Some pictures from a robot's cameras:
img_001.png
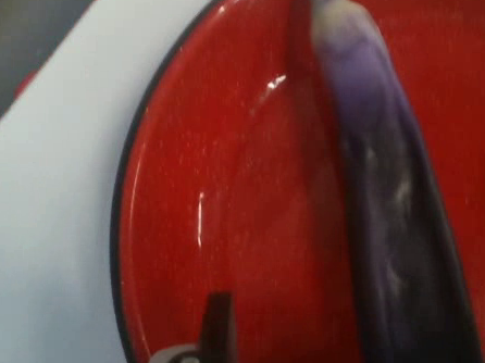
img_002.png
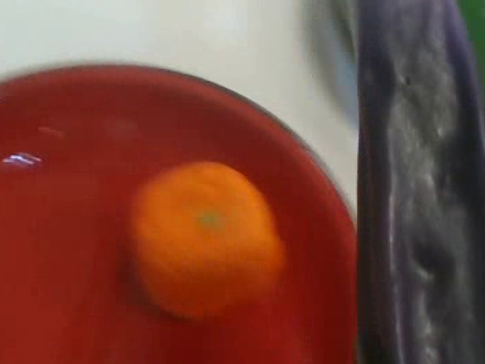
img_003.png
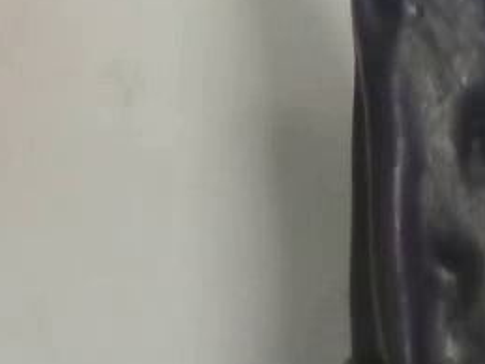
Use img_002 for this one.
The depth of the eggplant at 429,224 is 6.6 in.
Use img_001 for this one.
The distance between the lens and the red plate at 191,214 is 9.6 in.
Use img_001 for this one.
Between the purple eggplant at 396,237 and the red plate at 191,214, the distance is 3.0 in.
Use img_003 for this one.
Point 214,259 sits 10.1 in from the camera.
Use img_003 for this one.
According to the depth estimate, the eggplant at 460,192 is 6.6 in from the camera.
